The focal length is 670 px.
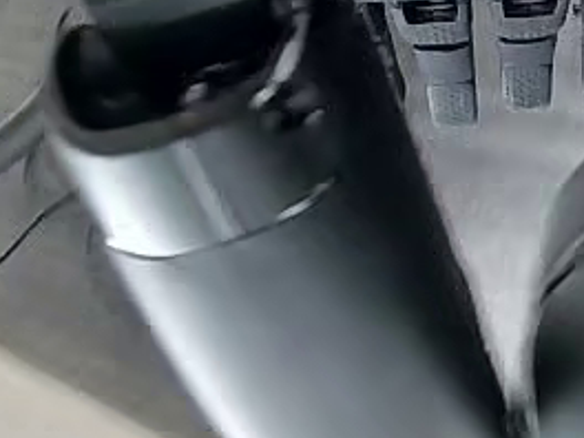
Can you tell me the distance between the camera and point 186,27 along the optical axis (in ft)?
0.25

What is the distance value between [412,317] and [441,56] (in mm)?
111

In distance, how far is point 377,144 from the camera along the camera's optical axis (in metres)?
0.08

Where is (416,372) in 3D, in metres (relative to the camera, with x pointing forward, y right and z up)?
(0.095, 0.018, -0.022)

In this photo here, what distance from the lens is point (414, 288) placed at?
8.9 centimetres

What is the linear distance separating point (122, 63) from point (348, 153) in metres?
0.03

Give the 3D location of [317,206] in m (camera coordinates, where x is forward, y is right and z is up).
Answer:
(0.078, 0.003, 0.001)

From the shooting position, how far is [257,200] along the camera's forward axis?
7.6 centimetres

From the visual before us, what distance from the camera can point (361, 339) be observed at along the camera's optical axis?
9.0cm

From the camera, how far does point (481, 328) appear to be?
0.10 meters

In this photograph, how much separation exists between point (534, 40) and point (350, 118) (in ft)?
0.38

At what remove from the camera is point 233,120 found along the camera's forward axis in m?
0.07

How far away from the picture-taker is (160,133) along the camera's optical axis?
0.245 feet

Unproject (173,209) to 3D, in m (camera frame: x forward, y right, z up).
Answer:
(0.078, -0.013, 0.001)

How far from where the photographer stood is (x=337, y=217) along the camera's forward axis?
0.08m

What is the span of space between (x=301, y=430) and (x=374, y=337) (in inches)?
0.73

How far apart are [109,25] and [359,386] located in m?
0.06
